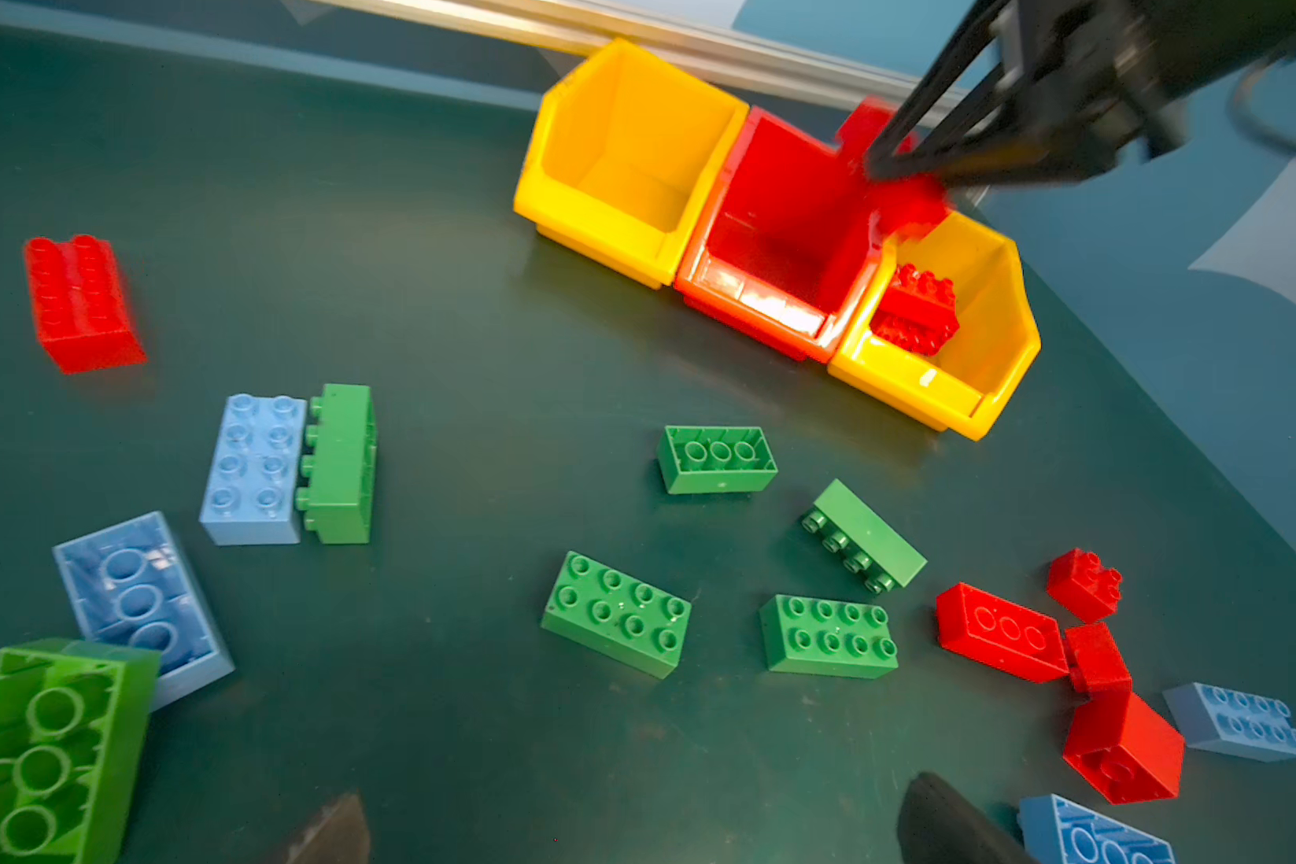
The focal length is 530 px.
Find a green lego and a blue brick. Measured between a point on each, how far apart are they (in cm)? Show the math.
Green lego: at (825, 637), depth ≈ 26.1 cm
Blue brick: at (132, 588), depth ≈ 19.2 cm
Gap in the image plane ≈ 28.0 cm
Depth gap = 26.1 − 19.2 = 6.9 cm
Straight-line distance = √(gap in the image plane² + depth gap²) = √(28.0² + 6.9²) = 28.8 cm
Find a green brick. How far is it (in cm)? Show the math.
Pixel: (604, 611)
Edges: (554, 588), (683, 643)
Apparent size = √((683 − 554)² + (643 − 588)²) = 140 px
Physical size ≈ 6.2 cm
Distance = focal length × physical size ÷ apparent size = 530 × 6.2 ÷ 140 = 23.5 cm
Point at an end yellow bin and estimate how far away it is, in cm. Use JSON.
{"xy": [636, 129], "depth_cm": 44.5}
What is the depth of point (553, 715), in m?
0.230
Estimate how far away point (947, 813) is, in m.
0.081
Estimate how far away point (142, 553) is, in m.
0.198
